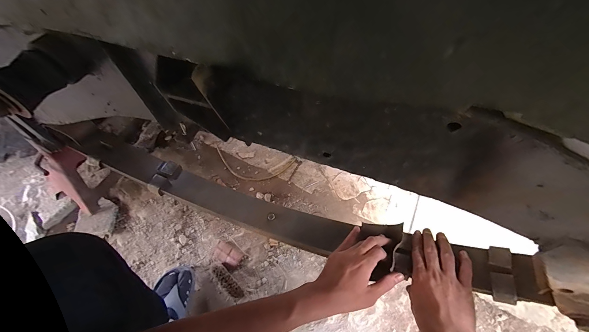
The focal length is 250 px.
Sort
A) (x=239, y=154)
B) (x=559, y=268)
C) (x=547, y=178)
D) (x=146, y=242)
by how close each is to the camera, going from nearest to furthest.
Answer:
(x=547, y=178), (x=559, y=268), (x=146, y=242), (x=239, y=154)

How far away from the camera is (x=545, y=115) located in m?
0.13

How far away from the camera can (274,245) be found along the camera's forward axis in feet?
2.36

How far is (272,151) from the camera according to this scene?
92.0cm

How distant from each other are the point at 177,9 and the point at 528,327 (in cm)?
95.1

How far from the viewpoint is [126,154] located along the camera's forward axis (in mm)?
544

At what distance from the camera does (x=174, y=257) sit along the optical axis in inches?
27.62

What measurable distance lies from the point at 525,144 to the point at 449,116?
0.167 ft

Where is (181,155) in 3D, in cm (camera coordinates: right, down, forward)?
(-39.3, -3.5, 88.1)

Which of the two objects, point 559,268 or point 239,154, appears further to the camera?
point 239,154

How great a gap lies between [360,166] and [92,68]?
27.7 cm

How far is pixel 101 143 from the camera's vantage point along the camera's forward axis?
1.751 ft

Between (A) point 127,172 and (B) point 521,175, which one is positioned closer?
(B) point 521,175

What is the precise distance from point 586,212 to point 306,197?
67.1cm

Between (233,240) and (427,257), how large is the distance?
50.9cm

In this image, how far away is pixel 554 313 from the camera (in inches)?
25.60

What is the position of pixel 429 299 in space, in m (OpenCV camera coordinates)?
(0.178, 0.176, 0.333)

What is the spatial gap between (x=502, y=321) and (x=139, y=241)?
99.2 cm

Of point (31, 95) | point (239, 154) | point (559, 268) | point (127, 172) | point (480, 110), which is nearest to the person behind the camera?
point (480, 110)

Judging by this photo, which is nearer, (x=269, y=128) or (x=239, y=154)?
(x=269, y=128)

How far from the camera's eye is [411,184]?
225 mm

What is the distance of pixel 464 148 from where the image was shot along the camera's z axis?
0.18 metres

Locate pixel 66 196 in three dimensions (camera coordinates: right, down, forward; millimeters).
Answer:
(-657, 88, 728)
